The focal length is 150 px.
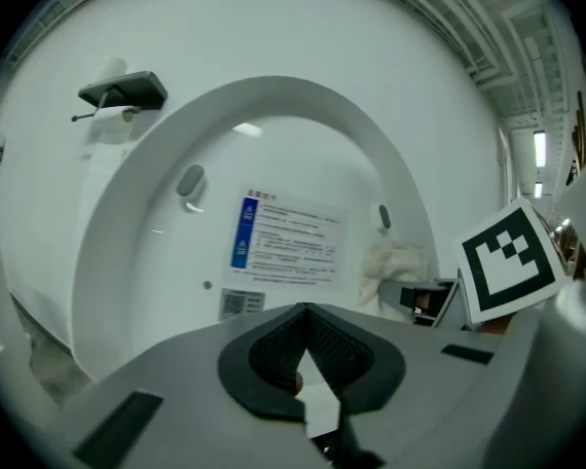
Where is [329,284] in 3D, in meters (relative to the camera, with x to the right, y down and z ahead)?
(0.047, 0.065, 0.193)

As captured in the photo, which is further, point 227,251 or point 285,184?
point 285,184

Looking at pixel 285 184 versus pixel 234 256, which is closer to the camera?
pixel 234 256

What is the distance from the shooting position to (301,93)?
17.8 centimetres

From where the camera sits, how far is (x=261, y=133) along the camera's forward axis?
7.05 inches

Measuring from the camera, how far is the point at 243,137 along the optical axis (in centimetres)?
17.1

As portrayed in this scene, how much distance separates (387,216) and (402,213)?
0.165 ft

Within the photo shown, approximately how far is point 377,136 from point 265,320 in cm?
27.9

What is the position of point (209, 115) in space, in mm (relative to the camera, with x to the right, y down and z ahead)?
(-98, -135, 140)

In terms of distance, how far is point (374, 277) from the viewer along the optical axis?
203 millimetres

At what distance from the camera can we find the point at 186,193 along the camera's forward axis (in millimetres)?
136

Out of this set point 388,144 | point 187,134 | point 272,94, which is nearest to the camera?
point 187,134

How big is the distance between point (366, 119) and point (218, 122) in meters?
0.213

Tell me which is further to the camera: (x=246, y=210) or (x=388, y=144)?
(x=388, y=144)

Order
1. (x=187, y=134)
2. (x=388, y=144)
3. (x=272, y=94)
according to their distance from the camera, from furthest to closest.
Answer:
(x=388, y=144) → (x=272, y=94) → (x=187, y=134)

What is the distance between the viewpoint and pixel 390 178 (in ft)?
0.739

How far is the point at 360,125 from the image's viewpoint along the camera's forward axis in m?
0.204

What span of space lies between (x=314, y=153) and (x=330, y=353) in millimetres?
221

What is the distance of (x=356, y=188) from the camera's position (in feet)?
0.707

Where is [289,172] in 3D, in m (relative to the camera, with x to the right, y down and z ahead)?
(-0.005, -0.079, 0.188)

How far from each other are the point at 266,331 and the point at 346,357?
4.3 cm

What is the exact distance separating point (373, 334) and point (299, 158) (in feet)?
0.661

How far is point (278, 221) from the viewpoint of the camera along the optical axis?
0.180 metres
